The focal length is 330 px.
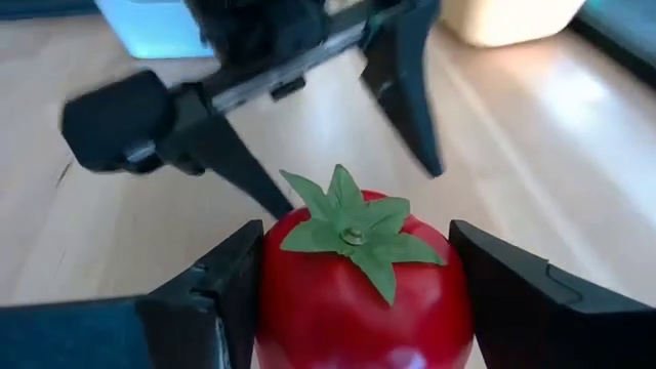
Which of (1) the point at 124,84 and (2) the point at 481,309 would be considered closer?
(2) the point at 481,309

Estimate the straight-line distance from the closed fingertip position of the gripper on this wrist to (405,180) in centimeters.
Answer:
13.1

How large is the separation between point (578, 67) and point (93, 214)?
1.427 ft

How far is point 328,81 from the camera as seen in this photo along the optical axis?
316mm

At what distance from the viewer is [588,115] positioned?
0.27 m

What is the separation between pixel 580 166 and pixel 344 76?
8.14 inches

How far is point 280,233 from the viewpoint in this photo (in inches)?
3.70

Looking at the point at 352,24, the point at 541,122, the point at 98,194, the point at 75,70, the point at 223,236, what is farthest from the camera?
the point at 75,70

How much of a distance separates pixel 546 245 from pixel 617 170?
9.5 centimetres

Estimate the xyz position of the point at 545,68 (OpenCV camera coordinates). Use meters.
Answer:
(0.214, -0.114, 0.321)

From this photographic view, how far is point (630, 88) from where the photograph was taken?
0.29 meters

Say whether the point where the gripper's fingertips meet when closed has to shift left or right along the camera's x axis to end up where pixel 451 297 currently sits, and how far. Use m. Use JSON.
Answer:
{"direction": "right", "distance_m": 0.020}

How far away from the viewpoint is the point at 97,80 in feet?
1.08

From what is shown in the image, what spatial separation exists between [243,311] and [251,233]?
23mm

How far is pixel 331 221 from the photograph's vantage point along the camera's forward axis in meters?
0.09

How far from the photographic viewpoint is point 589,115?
0.27m

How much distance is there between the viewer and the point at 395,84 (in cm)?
16.6

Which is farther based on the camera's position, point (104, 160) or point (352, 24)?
point (352, 24)

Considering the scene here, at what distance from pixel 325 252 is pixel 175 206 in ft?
0.56

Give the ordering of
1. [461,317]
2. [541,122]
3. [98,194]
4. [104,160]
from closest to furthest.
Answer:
[461,317] < [104,160] < [98,194] < [541,122]

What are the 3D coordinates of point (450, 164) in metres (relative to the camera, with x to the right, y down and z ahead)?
(0.089, -0.015, 0.240)

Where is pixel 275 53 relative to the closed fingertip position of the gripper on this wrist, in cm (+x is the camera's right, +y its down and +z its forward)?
(-3.4, -7.7, 3.8)

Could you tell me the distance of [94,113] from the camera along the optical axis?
4.72 inches

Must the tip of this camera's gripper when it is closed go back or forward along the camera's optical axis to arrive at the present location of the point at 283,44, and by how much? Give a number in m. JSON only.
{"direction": "forward", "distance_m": 0.033}

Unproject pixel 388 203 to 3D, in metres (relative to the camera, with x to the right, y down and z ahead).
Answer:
(0.019, 0.006, 0.100)

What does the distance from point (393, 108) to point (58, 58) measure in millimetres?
389

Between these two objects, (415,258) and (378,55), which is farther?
(378,55)
